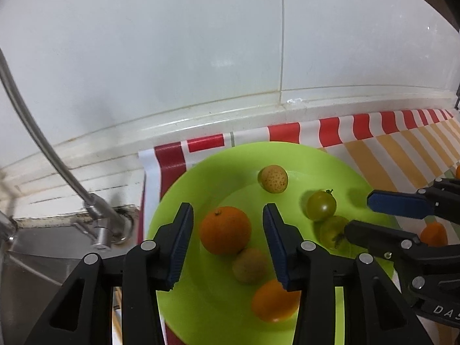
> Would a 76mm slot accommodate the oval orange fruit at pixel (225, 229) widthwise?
yes
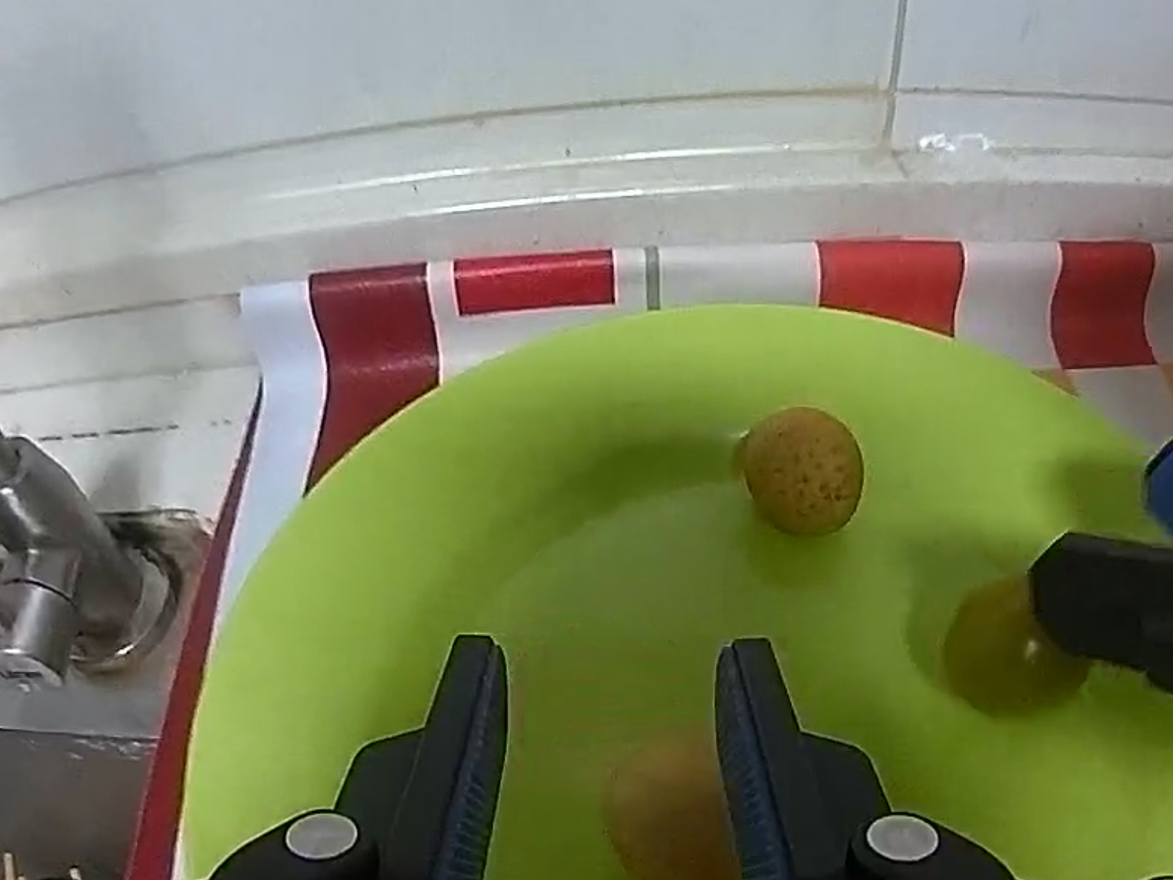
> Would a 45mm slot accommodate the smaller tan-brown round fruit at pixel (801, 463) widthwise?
yes
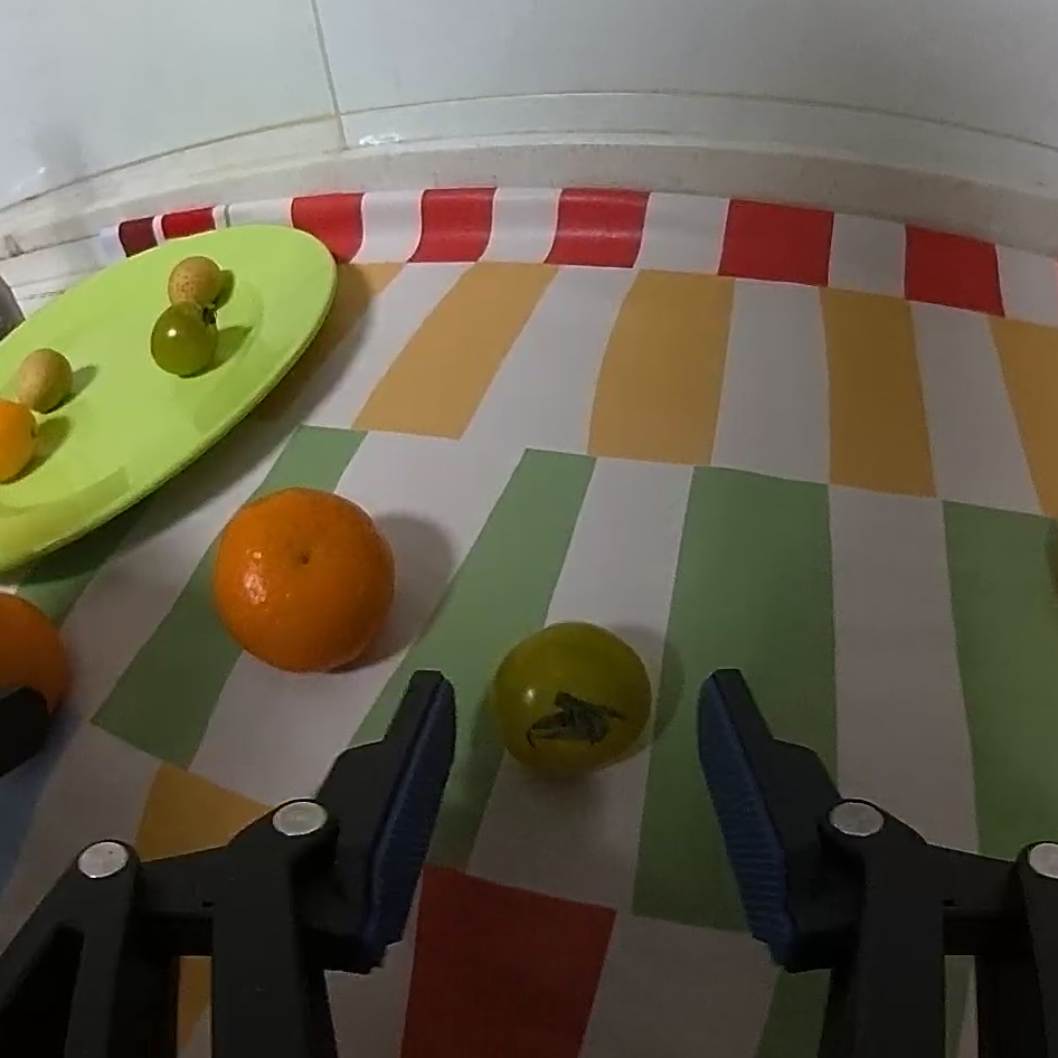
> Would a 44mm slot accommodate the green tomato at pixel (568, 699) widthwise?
yes
